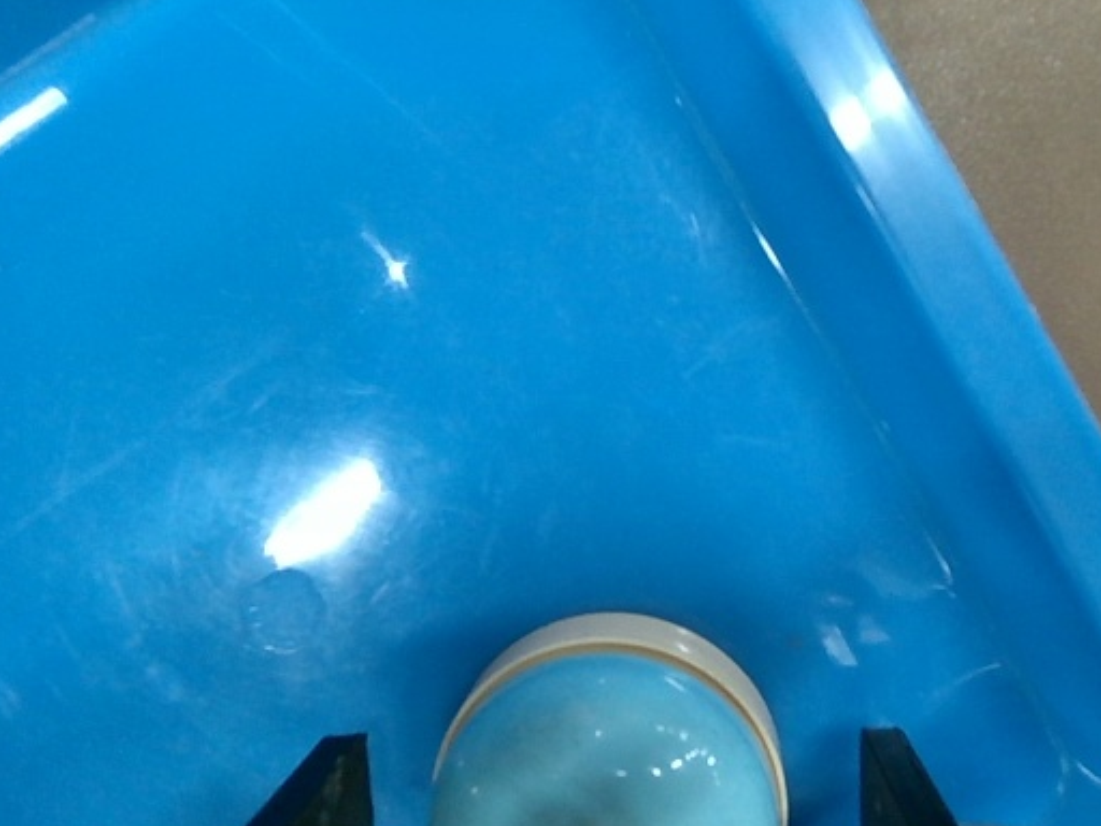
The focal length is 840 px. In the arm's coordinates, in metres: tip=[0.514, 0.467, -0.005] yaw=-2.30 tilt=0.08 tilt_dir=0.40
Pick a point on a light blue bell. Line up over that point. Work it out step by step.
Light blue bell: at (613, 788)
Going straight down, the gripper lands at: (614, 747)
Offset right in the picture ≈ 0.005 m
Offset up in the picture ≈ 0.012 m (as if seen from straight overhead; perspective puts the point's pixel below the landing spot)
Picture right, in the arm's axes = (cos(yaw), sin(yaw)) = (cos(-2.30), sin(-2.30)) = (-0.666, -0.746)
Picture up, in the arm's axes = (-sin(yaw), cos(yaw)) = (0.746, -0.666)
Move = offset right × picture right + offset up × picture up = 0.005 × (-0.666, -0.746) + 0.012 × (0.746, -0.666) = (0.006, -0.012) m
New position = tip + move = (0.514, 0.467) + (0.006, -0.012) = (0.520, 0.455) m
Length of the move = √(0.006² + (-0.012)²) = 0.013 m
Lined up to begin with (within 0.02 m)? 0.013 < 0.02, so yes
